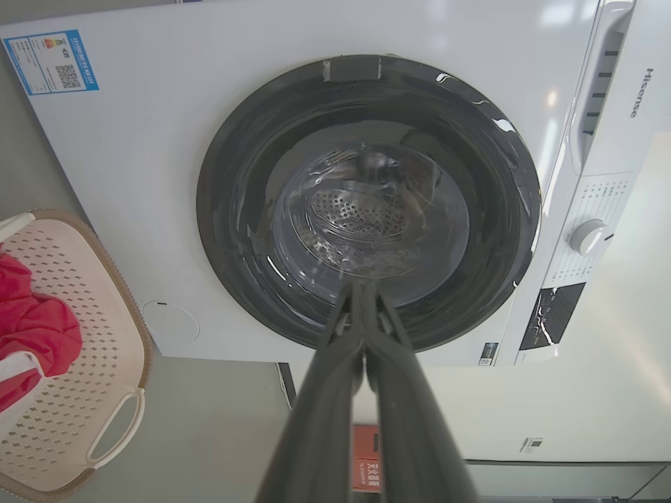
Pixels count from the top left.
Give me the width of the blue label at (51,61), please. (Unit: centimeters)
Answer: about 7.4 cm
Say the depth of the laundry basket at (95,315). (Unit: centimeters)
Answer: about 49.6 cm
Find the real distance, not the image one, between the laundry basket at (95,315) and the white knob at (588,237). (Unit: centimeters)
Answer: about 77.7 cm
